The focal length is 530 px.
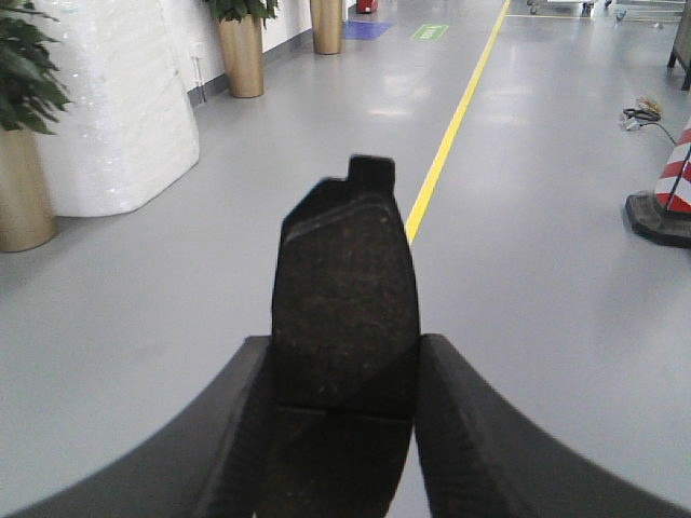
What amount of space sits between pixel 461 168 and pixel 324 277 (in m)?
2.611

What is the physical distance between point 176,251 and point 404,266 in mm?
2040

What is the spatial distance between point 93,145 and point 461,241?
4.962ft

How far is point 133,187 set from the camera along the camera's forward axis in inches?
90.64

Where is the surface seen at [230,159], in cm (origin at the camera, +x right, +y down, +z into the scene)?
(-59.6, -43.5, 281.2)

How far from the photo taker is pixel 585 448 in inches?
50.46

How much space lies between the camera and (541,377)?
58.12 inches

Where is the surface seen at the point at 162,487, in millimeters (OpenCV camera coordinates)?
(-23, 32, 69)

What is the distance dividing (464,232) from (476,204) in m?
0.252

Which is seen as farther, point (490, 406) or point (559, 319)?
point (559, 319)

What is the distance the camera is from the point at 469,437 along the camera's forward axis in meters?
0.083

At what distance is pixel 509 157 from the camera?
9.019ft

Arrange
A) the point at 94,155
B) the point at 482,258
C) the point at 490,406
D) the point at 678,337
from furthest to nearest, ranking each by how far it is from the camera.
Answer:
the point at 94,155, the point at 482,258, the point at 678,337, the point at 490,406

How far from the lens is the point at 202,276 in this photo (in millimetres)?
1905

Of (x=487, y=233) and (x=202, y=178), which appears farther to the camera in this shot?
(x=202, y=178)

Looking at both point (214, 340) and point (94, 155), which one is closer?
point (214, 340)

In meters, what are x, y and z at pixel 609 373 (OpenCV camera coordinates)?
(0.733, 0.366, 1.480)

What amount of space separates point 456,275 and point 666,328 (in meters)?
0.652

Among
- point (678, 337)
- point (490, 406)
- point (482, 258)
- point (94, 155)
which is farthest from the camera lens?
point (94, 155)

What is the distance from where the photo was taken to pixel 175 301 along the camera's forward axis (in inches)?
70.20

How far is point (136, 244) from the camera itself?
6.907 ft

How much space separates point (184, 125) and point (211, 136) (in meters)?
0.484

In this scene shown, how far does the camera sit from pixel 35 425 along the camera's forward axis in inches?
53.80
